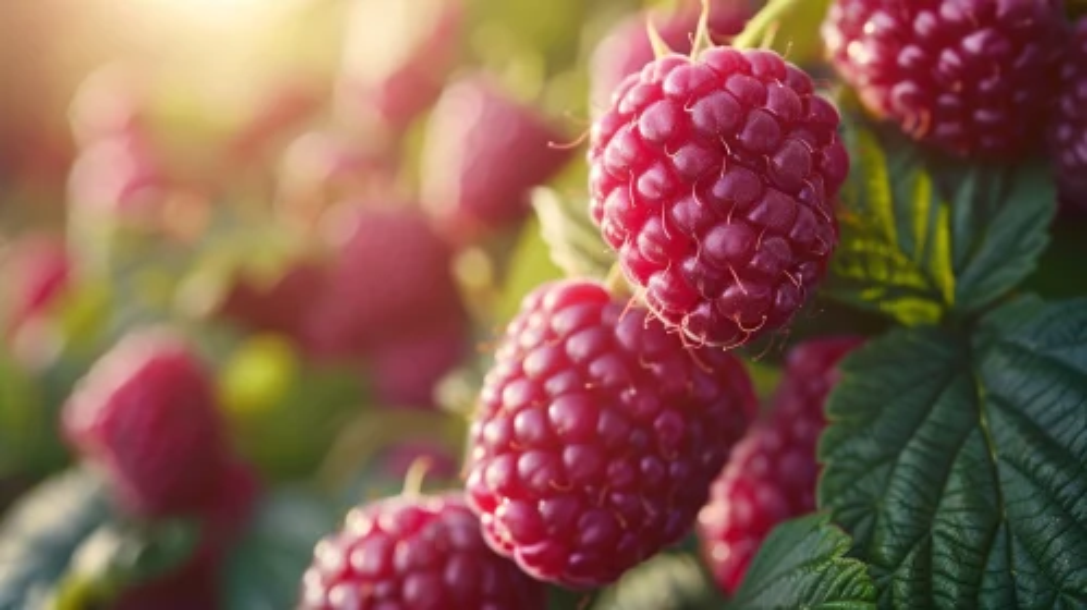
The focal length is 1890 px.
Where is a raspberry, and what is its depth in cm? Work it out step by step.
Position in the image: (597, 434)
Edge pixels: (534, 576), (650, 316)
Size in the image = sqrt((650 - 534)^2 + (576 - 316)^2) = 285 px
Physical size: about 2.2 cm
Distance from the camera = focal length * physical size / size in the image = 1890 * 2.2 / 285 = 14.6 cm
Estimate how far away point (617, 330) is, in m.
0.15
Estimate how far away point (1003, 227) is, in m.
0.15
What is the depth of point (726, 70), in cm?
13.6
